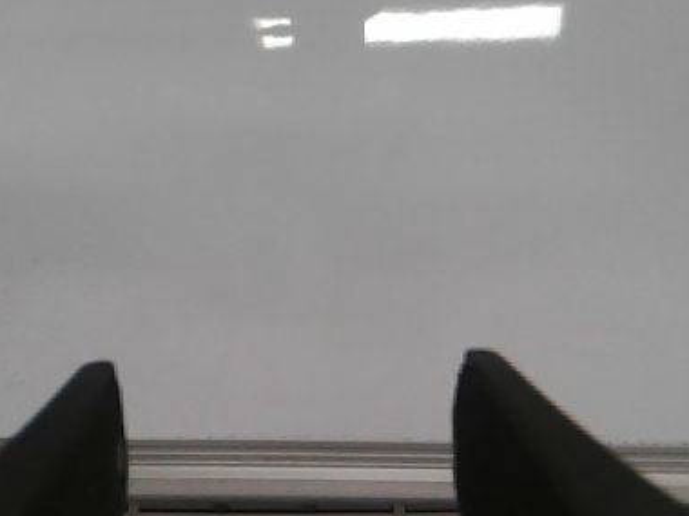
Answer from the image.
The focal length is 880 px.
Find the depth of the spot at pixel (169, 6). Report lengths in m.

0.239

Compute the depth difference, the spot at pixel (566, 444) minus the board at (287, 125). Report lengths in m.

-0.158

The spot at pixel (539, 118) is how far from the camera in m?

0.252

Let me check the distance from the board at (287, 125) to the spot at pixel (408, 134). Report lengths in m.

0.035

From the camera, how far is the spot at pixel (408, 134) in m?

0.253

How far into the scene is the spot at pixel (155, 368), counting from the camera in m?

0.278

